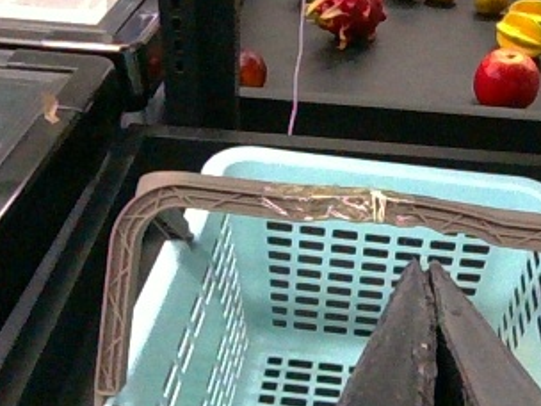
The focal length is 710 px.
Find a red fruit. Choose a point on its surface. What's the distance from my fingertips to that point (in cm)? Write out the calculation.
Where the fingertips would meet: at (410, 299), depth ≈ 10.2 cm
Red fruit: at (504, 82), depth ≈ 103.9 cm
Ahead = object depth - fingertip depth = 103.9 - 10.2 = 93.7 cm
Right of the fingertips ≈ 21.9 cm
Down from the fingertips ≈ -11.9 cm
Total distance = sqrt(ahead^2 + right^2 + down^2) = sqrt(93.7^2 + 21.9^2 + (-11.9)^2) = 97.0 cm
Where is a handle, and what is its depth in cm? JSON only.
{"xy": [168, 193], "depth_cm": 35.5}
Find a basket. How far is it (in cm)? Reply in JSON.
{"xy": [255, 314], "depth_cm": 64.8}
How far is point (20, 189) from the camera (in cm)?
58.5
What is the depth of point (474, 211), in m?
0.352
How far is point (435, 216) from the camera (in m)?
0.348
